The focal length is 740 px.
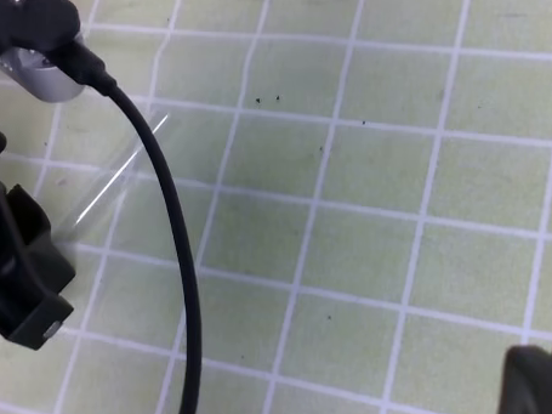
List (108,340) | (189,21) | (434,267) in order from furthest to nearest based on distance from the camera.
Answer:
(189,21) > (108,340) > (434,267)

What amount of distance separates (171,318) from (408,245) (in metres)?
0.11

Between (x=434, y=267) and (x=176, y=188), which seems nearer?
(x=434, y=267)

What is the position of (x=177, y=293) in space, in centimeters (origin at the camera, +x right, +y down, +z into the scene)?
(-4.3, 3.8, 32.2)

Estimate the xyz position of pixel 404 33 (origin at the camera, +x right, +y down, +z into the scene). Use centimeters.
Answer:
(5.7, -7.7, 33.4)

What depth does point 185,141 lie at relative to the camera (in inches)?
13.59

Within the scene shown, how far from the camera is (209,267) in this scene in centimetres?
32.2

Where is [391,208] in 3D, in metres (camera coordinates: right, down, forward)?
(0.048, 0.001, 0.310)

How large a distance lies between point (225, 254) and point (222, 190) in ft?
0.10

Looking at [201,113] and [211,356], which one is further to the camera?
[201,113]

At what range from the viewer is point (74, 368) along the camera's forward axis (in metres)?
0.32

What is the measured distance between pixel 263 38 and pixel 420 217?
0.379ft

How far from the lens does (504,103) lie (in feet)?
1.02

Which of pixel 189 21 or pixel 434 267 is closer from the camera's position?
pixel 434 267

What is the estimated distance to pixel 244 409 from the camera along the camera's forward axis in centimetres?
29.9

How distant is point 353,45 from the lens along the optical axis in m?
0.34

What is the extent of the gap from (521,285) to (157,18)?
8.43 inches

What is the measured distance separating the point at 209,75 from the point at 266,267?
9.9 centimetres

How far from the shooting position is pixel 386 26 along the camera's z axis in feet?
1.11

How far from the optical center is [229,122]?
342mm

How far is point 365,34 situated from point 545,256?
0.13 m

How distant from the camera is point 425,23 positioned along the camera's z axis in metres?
0.33

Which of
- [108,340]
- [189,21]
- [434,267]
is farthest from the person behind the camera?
[189,21]
